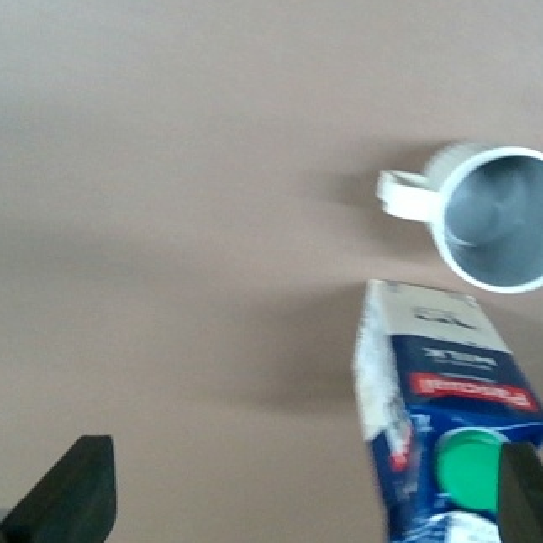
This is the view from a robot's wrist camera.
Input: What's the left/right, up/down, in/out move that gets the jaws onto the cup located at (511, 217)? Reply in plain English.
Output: For the jaws to reach the cup located at (511, 217), they need to travel 123 mm right, 46 mm up and 291 mm forward.
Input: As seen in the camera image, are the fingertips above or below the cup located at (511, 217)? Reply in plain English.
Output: In the camera image, the fingertips are below the cup located at (511, 217).
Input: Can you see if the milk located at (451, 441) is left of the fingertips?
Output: nope
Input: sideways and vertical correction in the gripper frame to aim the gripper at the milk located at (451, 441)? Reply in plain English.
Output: The in-plane displacement from the gripper axis to the milk located at (451, 441) amounts to 55 mm right and 40 mm down.
